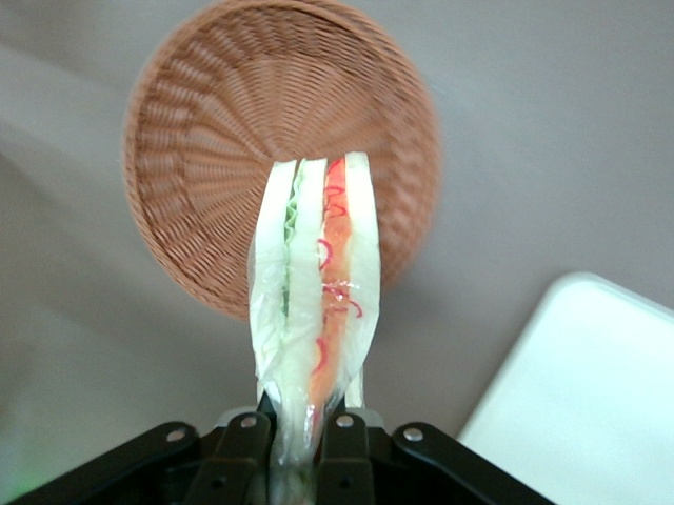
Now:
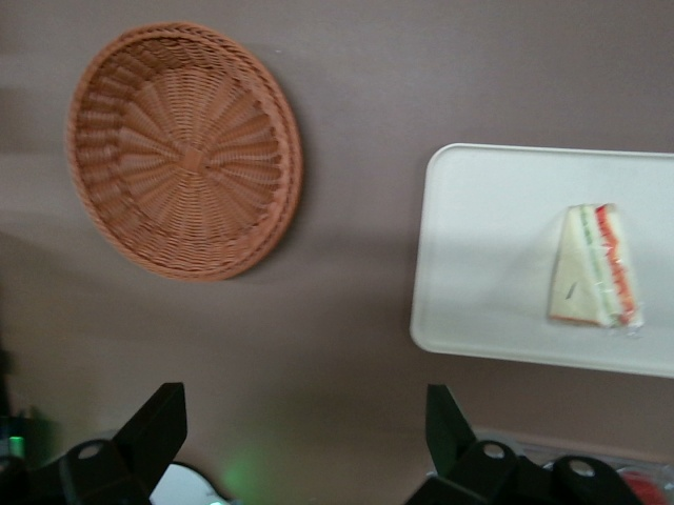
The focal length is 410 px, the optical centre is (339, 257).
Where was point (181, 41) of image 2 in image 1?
[340, 31]
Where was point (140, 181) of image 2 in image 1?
[203, 165]
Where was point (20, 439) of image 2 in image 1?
out of view
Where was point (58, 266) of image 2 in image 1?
[52, 218]
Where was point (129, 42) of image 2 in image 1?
[274, 4]
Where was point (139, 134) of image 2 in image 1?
[227, 110]
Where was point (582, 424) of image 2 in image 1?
out of view
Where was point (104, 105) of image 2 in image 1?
[202, 61]
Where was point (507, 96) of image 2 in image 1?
out of view
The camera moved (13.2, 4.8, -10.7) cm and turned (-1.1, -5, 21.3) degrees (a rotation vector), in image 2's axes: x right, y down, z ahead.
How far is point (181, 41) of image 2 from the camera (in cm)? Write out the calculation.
In image 1: (340, 31)
Lens distortion: small
With the camera's turn undone = (340, 31) rotated by (1.1, 5, -21.3) degrees = (291, 31)
Disparity in x = 291 - 181 = 110 px
Pixels from centre = 291 - 339 = -48 px
Depth = (focal length × move right - pixels from centre × move ahead) / disparity = (410 × 13.2 - (-48) × (-10.7)) / 110 = (5412 - 513.6) / 110 = 4898.4 / 110 = 44.5 cm
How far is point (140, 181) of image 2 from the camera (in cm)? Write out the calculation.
In image 1: (203, 165)
Lens distortion: small
With the camera's turn undone = (203, 165) rotated by (1.1, 5, -21.3) degrees = (216, 208)
Disparity in x = 216 - 140 = 76 px
Pixels from centre = 216 - 339 = -123 px
Depth = (focal length × move right - pixels from centre × move ahead) / disparity = (410 × 13.2 - (-123) × (-10.7)) / 76 = (5412 - 1316.1) / 76 = 4095.9 / 76 = 53.9 cm
